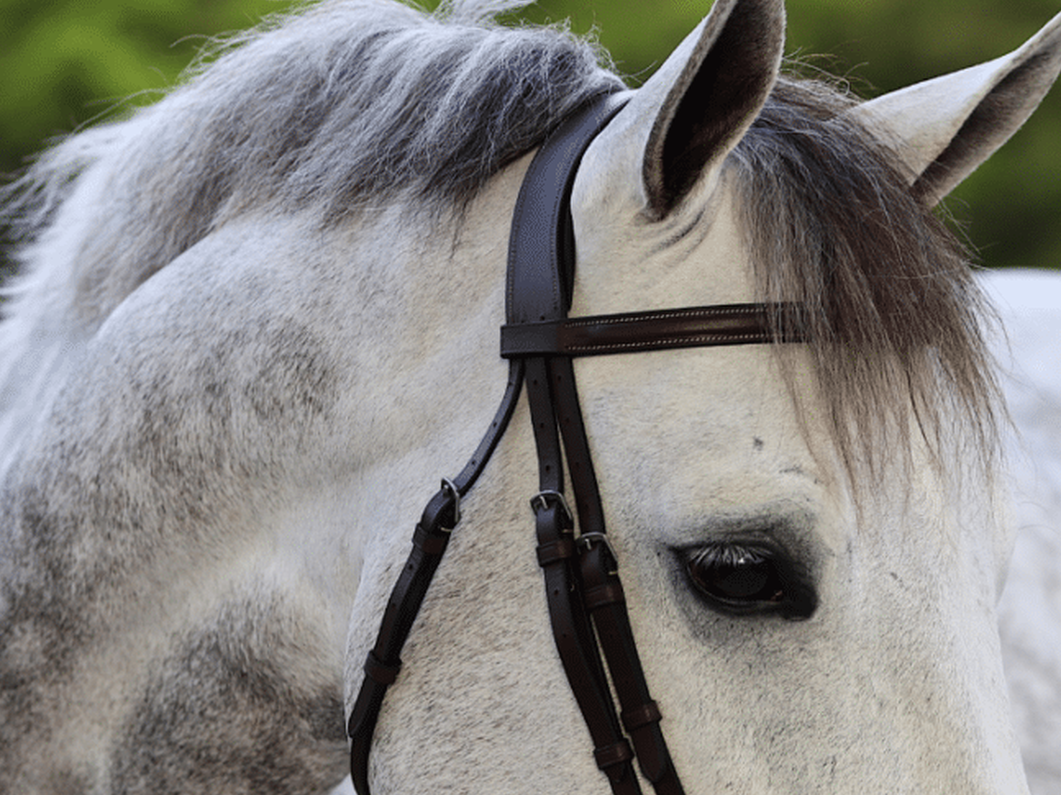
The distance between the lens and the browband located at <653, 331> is 1.090 meters.
